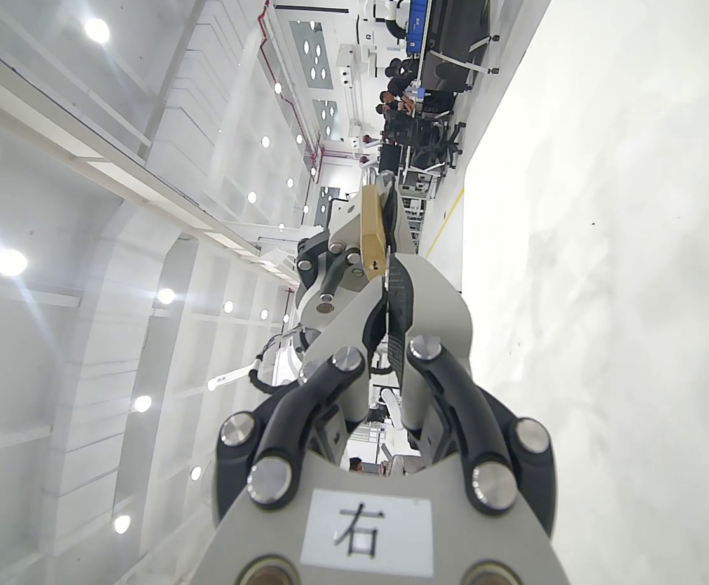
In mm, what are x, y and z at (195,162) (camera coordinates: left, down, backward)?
(1908, -1572, -3565)

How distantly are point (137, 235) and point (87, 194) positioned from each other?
1.918 feet

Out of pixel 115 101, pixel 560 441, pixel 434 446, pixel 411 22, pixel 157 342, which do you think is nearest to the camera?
pixel 434 446

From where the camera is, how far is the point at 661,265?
0.152m

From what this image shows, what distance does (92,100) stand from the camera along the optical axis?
2.580m

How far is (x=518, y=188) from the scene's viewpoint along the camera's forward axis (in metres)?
0.330

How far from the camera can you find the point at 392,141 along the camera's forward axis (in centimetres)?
427.8

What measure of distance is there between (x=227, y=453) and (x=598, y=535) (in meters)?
0.252

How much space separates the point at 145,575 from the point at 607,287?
5.555m

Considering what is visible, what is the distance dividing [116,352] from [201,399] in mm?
1574

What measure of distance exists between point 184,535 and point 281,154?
6.151 m

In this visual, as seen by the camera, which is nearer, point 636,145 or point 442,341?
point 442,341

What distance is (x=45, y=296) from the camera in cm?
265.1

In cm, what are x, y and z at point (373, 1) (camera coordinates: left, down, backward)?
(-19.4, -308.5, -291.6)

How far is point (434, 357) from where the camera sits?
0.081 meters

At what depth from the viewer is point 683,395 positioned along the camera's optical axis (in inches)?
5.33

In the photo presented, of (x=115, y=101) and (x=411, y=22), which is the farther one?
(x=115, y=101)

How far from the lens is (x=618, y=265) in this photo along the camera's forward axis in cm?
18.3

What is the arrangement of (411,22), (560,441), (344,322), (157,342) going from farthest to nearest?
(157,342) → (411,22) → (560,441) → (344,322)

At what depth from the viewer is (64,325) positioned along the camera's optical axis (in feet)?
9.270

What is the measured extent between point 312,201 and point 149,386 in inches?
160.28

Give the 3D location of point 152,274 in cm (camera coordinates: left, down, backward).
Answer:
(233.9, -21.4, -352.2)

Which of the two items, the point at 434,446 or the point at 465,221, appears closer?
the point at 434,446
